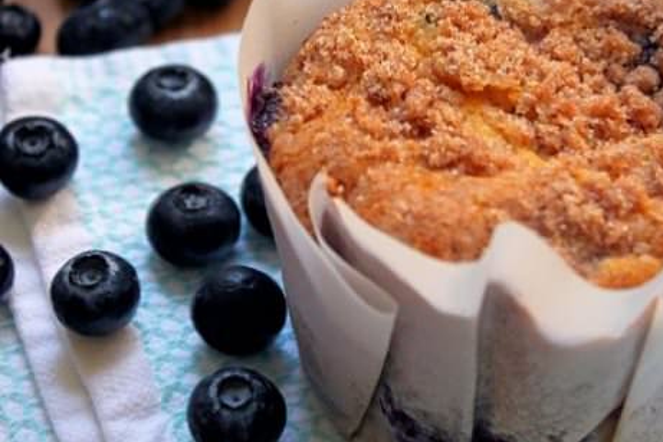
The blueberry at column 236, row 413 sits 36 centimeters from the camera.
